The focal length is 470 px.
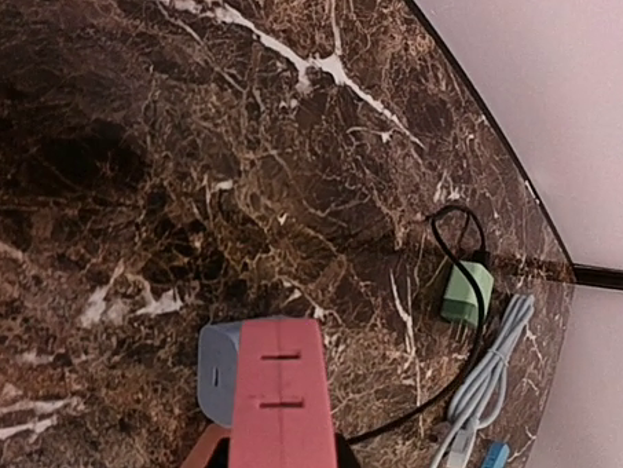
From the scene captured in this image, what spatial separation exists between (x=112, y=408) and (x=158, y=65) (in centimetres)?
13.7

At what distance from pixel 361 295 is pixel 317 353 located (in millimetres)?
190

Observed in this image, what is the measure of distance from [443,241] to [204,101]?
0.226m

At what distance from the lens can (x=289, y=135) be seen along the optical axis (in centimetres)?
22.2

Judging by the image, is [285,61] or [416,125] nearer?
[285,61]

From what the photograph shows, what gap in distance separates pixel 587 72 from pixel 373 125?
0.211 metres

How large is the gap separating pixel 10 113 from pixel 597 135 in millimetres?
477

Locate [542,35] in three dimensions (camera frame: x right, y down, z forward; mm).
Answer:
(178, -146, 307)

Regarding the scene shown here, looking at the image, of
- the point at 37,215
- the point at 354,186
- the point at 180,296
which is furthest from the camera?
the point at 354,186

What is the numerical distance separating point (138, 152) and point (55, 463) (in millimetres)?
127

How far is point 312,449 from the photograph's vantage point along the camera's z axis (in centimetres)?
6.9

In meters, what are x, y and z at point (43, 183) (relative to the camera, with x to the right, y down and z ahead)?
(-0.090, -0.016, 0.141)

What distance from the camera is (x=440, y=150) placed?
0.333m

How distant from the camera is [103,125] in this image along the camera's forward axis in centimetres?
15.5

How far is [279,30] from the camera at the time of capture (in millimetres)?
210

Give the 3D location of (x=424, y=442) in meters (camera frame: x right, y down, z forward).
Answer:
(0.099, 0.180, 0.375)

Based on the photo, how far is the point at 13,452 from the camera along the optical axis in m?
0.137

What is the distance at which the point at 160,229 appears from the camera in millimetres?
177

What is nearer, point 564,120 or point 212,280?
point 212,280

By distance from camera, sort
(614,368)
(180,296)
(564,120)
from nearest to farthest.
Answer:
1. (180,296)
2. (564,120)
3. (614,368)

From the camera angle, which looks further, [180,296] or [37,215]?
[180,296]

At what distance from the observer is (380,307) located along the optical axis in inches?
11.57

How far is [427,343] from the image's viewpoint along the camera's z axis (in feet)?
1.143
